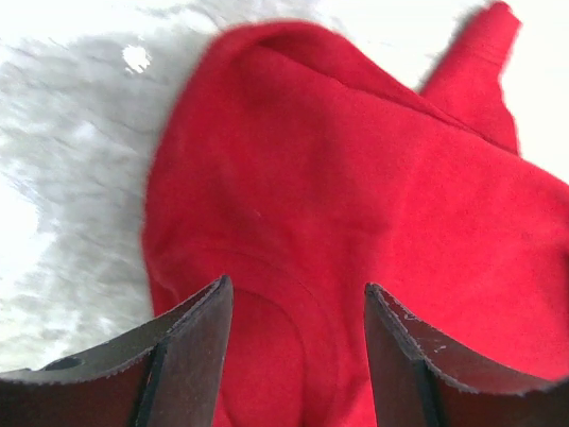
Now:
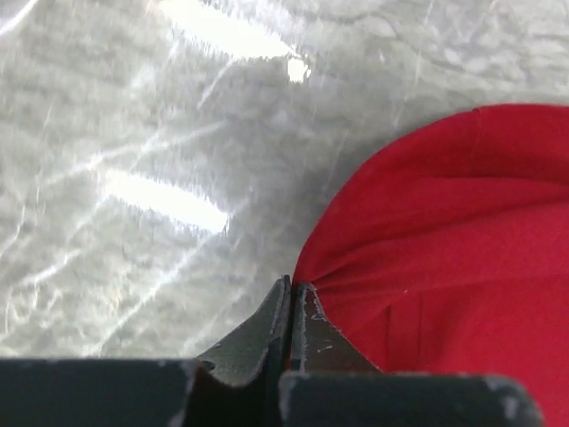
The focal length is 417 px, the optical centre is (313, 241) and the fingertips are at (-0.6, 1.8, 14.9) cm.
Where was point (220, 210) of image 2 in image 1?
[15, 253]
